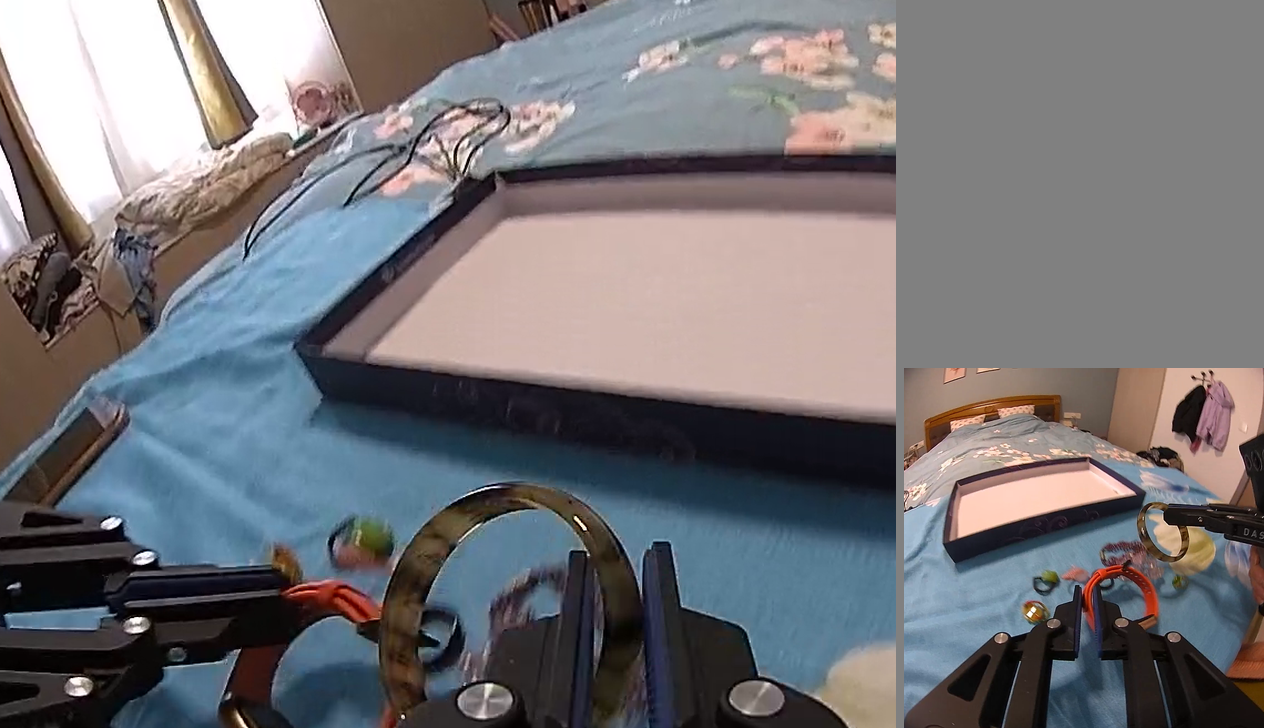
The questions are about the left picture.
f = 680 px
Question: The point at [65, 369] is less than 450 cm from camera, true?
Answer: Yes.

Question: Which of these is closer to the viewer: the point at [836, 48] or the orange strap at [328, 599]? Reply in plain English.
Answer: Going with the orange strap at [328, 599].

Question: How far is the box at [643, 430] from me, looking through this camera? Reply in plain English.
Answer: That's 21.4 cm.

